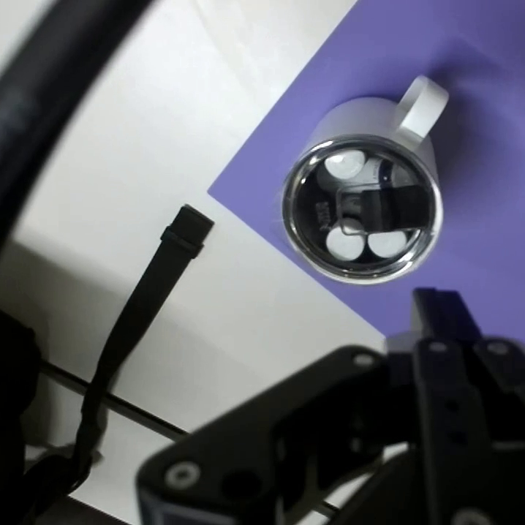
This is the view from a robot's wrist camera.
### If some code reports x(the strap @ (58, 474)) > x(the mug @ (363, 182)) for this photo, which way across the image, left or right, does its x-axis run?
left

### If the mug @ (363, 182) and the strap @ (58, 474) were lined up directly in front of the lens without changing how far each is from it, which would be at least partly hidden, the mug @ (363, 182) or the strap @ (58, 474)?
the strap

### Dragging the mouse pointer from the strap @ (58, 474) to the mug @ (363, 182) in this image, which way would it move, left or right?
right

